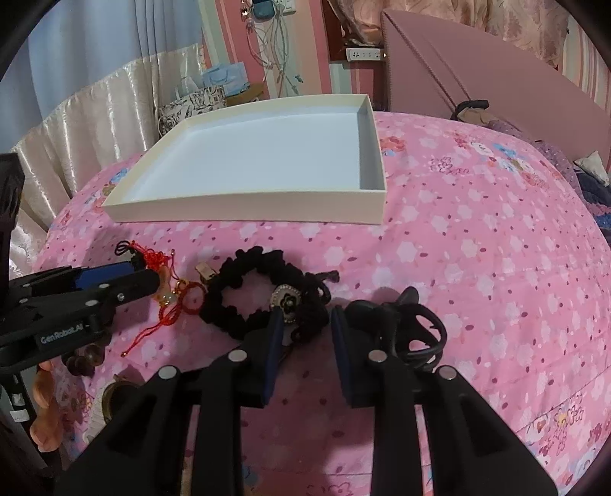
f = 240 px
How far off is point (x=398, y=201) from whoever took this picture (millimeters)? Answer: roughly 188 mm
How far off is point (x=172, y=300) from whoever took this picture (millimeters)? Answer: roughly 157 mm
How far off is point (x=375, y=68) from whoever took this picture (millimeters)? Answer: roughly 768 mm
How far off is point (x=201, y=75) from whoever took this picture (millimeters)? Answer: roughly 797 mm
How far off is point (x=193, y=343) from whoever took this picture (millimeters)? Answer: roughly 135 mm
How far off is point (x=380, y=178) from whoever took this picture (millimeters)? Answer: roughly 173 mm
